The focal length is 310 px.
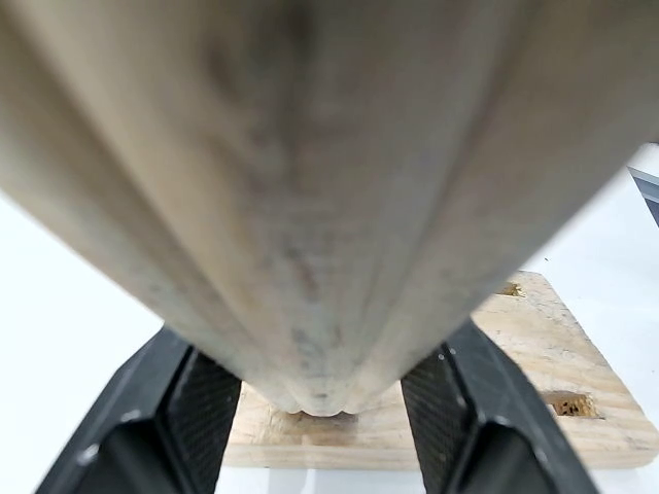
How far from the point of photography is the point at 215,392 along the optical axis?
0.226 feet

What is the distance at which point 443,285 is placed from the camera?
4.9 centimetres

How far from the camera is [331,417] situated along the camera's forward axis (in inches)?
4.50

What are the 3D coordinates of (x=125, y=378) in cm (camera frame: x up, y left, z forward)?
(-2.2, 3.8, 5.9)

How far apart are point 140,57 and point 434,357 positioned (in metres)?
0.065

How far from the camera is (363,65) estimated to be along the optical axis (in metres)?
0.027

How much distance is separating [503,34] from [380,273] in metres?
0.030

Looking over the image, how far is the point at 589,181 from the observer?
35 millimetres

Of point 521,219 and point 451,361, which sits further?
point 451,361

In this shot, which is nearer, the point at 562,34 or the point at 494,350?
the point at 562,34

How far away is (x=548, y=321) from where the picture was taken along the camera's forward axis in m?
0.165

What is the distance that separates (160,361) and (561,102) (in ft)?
0.238

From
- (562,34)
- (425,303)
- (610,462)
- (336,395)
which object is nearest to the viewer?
(562,34)

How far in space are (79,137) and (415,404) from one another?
7.7 cm

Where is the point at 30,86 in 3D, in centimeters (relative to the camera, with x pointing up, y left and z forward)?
(1.7, 2.8, 2.9)

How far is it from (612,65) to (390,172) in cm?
2.1

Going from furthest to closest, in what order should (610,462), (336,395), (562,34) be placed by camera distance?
(610,462), (336,395), (562,34)

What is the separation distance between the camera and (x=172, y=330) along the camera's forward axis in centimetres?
6.6

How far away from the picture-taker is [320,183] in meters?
0.035

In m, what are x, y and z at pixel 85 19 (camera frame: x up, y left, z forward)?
(0.019, 0.019, 0.024)

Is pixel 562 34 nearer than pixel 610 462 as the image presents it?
Yes

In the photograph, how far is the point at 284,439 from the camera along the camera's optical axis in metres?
0.109

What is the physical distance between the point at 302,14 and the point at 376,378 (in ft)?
0.230
